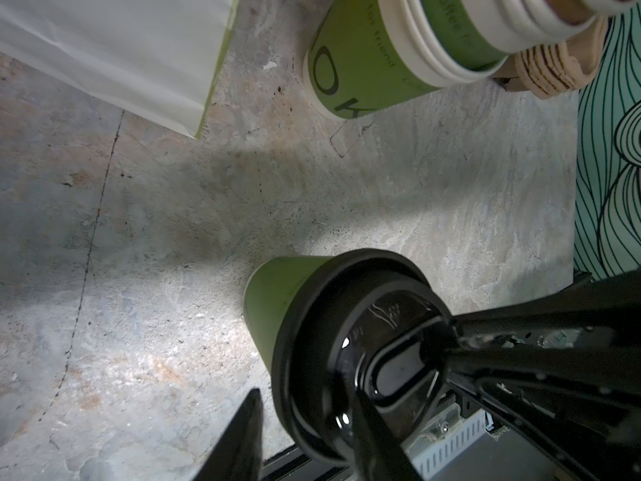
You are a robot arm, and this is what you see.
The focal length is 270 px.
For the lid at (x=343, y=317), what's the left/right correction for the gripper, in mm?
13mm right
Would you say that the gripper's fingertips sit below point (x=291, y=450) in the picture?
no
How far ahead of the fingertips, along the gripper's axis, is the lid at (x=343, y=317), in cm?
1.4cm
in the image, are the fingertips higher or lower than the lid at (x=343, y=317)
lower
